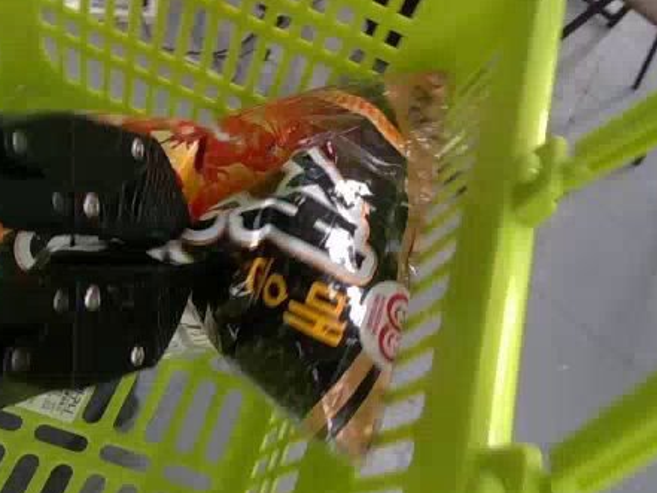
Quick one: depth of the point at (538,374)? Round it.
About 127 cm
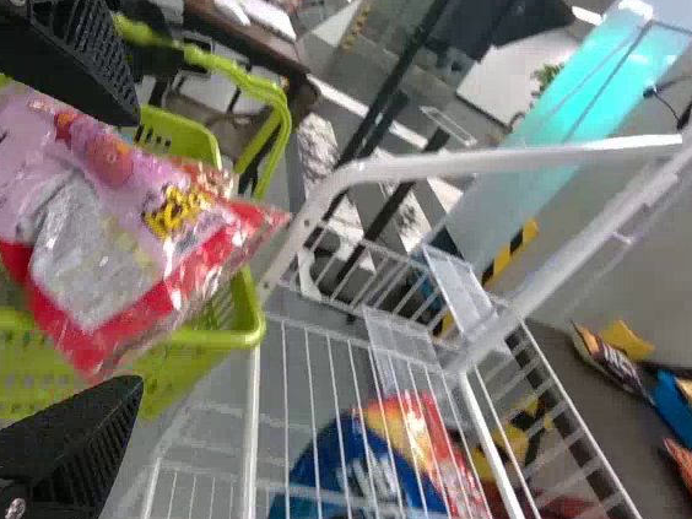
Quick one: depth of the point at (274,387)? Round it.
About 167 cm
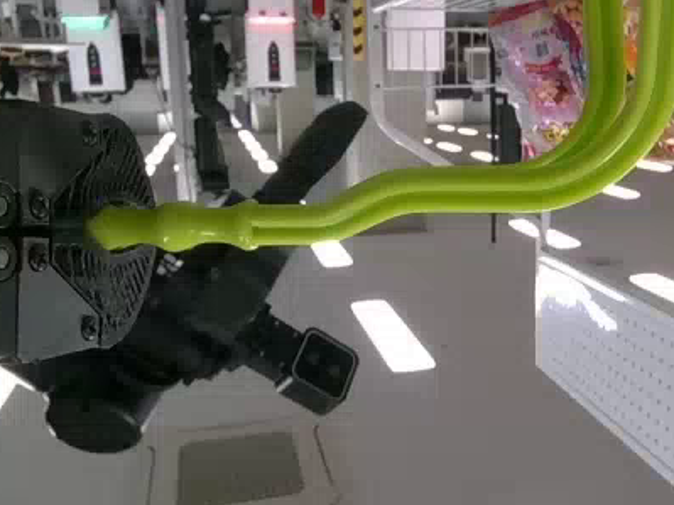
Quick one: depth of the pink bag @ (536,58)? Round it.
About 78 cm
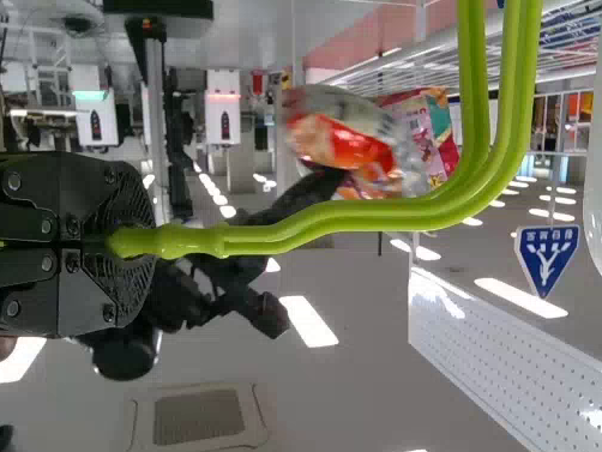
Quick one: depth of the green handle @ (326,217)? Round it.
About 15 cm
